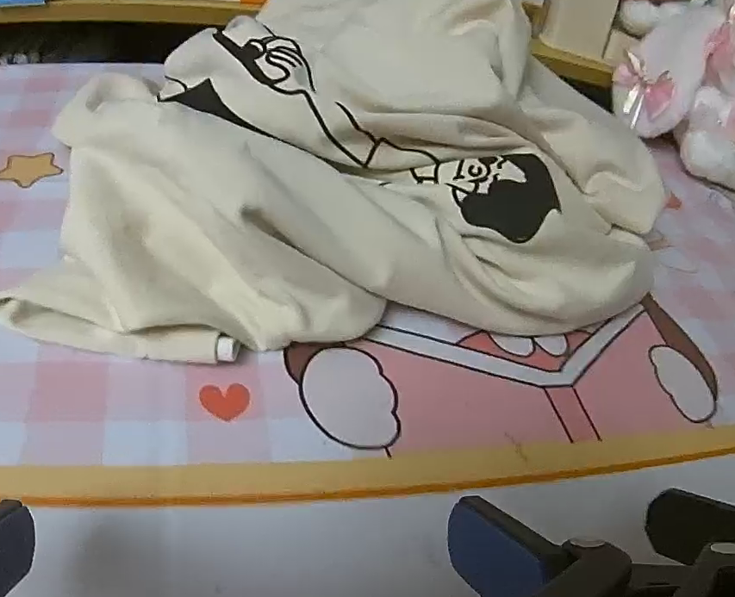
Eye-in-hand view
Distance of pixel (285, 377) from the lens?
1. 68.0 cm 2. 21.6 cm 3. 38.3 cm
2. 21.6 cm
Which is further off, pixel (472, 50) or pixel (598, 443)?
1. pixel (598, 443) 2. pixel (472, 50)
2. pixel (472, 50)
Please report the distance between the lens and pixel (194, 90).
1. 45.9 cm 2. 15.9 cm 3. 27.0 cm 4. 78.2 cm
3. 27.0 cm
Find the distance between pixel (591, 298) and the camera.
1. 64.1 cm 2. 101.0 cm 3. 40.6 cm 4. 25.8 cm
4. 25.8 cm
